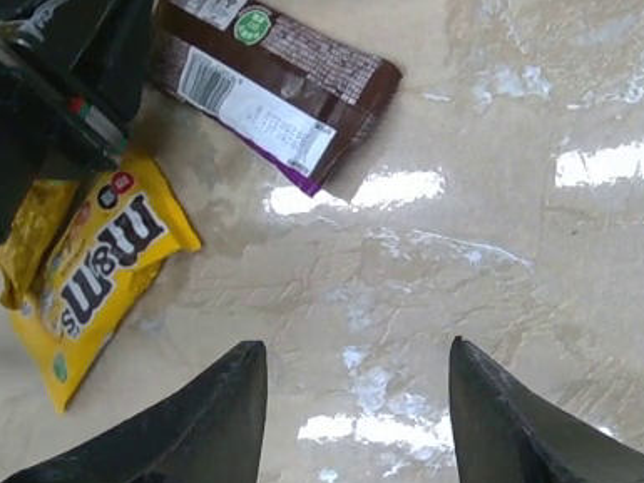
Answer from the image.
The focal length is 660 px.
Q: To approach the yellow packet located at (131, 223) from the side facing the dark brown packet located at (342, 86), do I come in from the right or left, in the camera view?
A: right
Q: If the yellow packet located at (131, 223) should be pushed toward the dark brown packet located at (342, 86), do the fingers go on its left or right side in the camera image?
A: left
